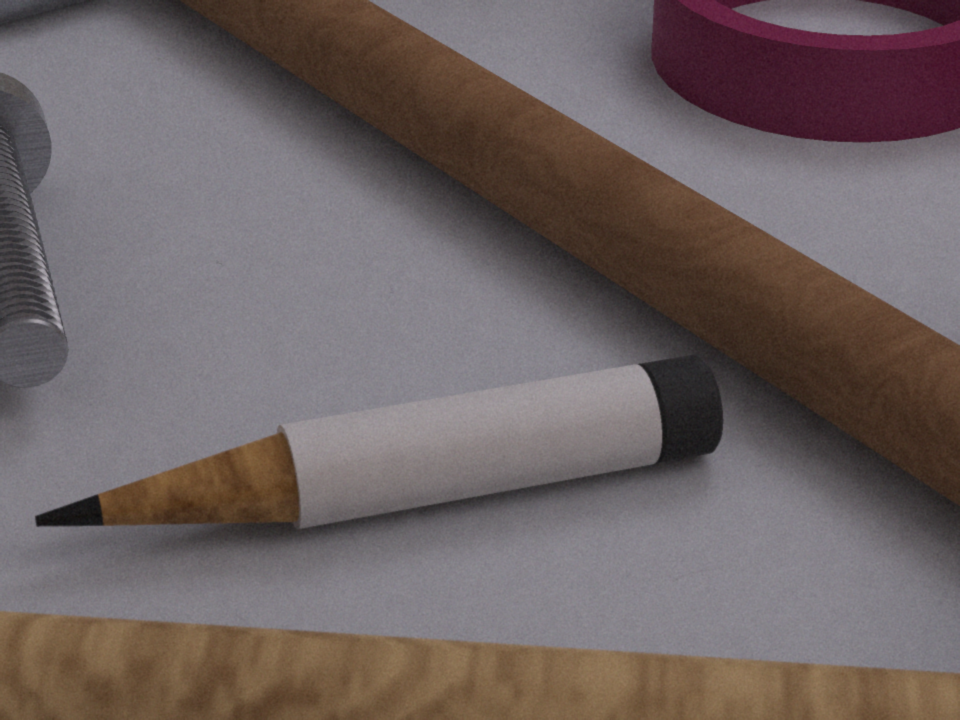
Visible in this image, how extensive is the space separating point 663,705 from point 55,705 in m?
0.090

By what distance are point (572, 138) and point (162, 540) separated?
0.134 meters

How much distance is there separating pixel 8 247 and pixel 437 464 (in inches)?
4.13

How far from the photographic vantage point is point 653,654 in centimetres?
33.6

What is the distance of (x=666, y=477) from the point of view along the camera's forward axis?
414mm

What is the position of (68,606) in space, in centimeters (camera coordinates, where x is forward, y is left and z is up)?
(38.1, 7.1, -4.2)

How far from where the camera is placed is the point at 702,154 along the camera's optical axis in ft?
1.711

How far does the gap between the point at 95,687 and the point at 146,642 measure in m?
0.010

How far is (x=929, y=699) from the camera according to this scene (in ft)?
1.066

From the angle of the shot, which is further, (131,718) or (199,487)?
(199,487)

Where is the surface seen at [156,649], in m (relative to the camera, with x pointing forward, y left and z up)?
(0.333, 0.049, -0.044)

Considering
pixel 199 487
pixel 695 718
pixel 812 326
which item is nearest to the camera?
pixel 695 718

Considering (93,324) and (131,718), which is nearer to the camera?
(131,718)

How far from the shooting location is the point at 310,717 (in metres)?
0.327

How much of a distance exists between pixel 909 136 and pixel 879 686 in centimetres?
22.9

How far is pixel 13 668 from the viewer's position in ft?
1.089

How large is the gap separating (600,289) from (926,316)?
0.068m

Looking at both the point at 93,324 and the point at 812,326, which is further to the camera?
the point at 93,324

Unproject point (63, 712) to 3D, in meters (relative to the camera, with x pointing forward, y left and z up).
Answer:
(0.330, 0.062, -0.052)

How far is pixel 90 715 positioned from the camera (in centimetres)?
33.0

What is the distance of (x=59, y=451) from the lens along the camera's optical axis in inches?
16.52

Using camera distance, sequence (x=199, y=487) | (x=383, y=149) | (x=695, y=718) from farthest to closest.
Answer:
(x=383, y=149)
(x=199, y=487)
(x=695, y=718)

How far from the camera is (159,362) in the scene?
1.462 feet
